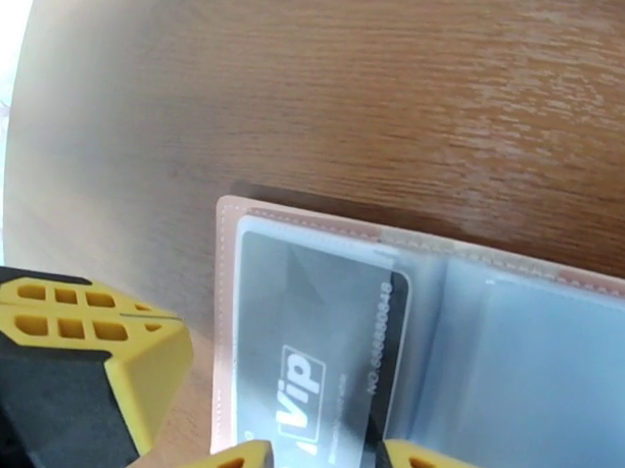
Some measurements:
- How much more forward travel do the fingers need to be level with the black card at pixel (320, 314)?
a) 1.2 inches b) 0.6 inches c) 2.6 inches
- a
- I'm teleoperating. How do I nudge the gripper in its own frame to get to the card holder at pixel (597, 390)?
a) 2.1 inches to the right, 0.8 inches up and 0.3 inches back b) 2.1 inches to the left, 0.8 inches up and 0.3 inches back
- a
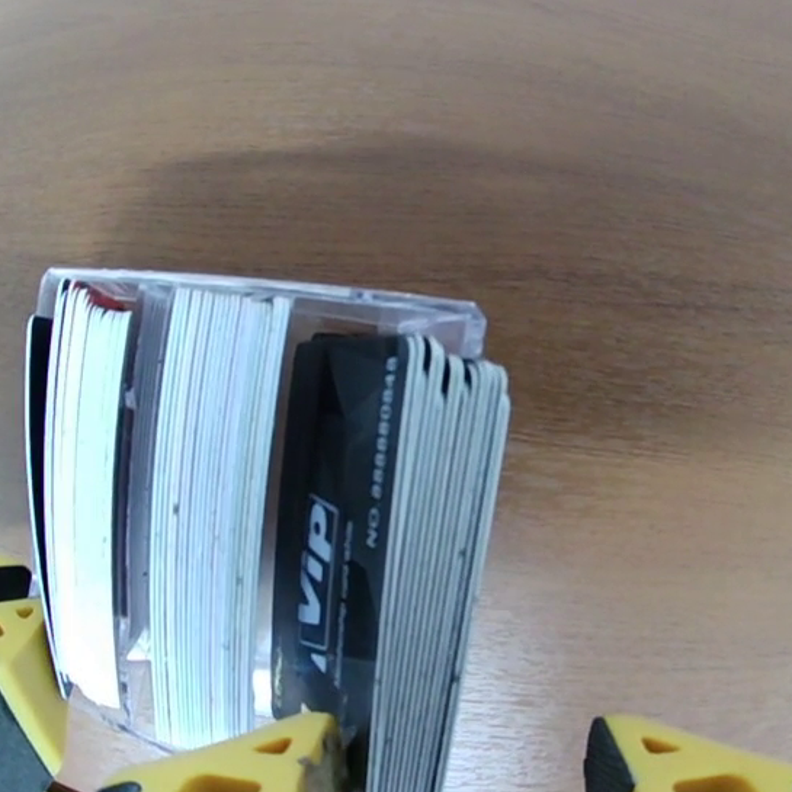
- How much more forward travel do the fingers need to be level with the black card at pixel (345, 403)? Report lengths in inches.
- 1.0 inches
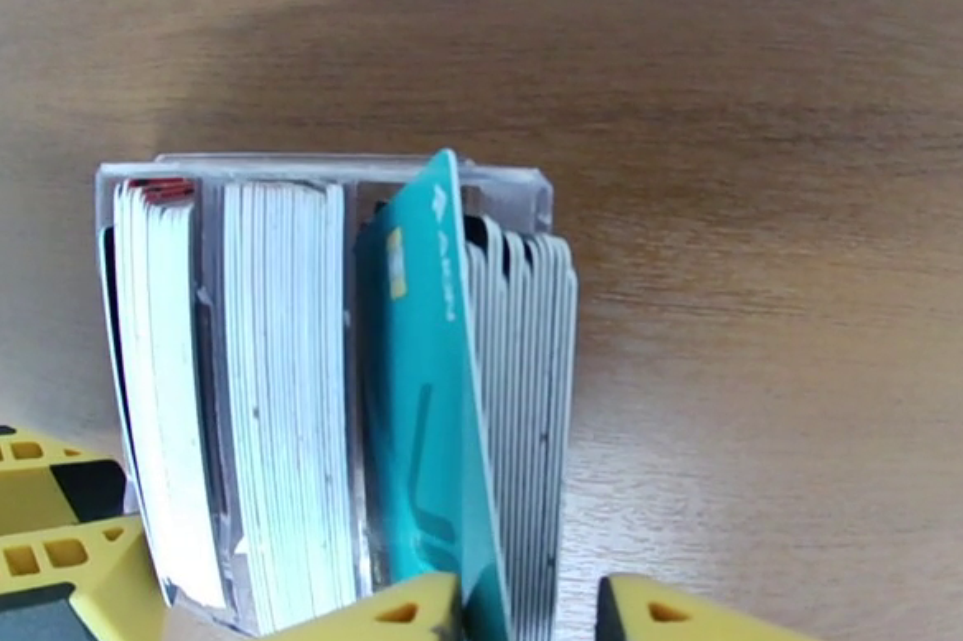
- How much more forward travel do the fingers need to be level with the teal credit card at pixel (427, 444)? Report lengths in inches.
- 0.4 inches
